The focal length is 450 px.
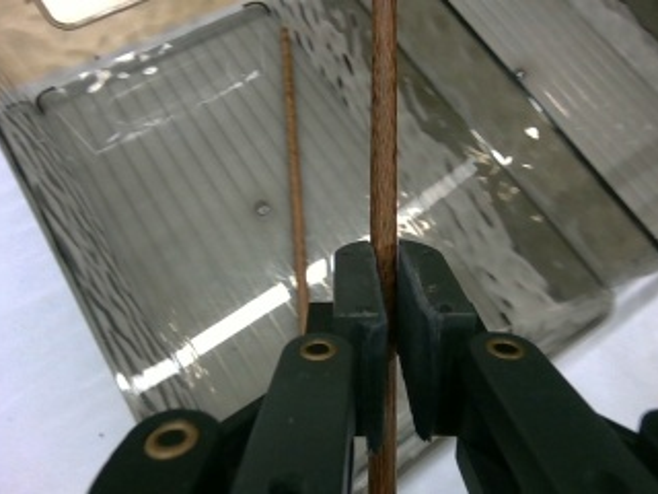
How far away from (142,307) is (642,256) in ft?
0.721

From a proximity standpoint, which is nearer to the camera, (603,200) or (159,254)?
(603,200)

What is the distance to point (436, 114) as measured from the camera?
0.202 meters

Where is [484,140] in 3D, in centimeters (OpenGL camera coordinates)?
(7.0, 4.8, -19.9)

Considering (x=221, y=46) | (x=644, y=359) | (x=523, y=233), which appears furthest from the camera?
(x=221, y=46)

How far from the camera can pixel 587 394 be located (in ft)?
0.706

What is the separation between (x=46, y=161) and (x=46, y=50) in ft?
0.275

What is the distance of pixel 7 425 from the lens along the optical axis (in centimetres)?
19.9

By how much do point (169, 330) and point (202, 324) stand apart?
1.6 cm

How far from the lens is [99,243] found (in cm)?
21.1

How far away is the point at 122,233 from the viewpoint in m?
0.232

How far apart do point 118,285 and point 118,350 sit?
58mm

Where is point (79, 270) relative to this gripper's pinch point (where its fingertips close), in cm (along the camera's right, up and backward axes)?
(-10.2, -0.1, -4.6)

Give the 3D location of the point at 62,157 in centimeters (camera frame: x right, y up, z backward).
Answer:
(-14.2, 4.8, -24.4)

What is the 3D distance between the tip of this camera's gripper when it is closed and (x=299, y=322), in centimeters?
11.0

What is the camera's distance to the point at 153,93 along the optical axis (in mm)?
261

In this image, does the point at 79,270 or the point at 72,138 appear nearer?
the point at 79,270

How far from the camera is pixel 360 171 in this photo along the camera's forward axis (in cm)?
24.9

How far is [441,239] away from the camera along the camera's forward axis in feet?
0.773

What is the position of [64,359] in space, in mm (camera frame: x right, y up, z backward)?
(-121, -52, -209)

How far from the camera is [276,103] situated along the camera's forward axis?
26.1cm

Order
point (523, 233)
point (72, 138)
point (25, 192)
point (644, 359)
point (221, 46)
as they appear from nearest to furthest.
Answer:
point (25, 192), point (523, 233), point (644, 359), point (72, 138), point (221, 46)

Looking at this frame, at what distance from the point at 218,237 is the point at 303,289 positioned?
0.052m

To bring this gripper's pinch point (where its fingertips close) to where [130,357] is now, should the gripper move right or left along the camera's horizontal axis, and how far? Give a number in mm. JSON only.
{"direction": "left", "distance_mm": 84}

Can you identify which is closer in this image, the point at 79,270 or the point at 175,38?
the point at 79,270

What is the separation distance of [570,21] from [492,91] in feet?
0.528

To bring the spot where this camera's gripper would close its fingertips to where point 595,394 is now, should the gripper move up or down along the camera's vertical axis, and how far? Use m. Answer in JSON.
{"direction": "down", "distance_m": 0.066}
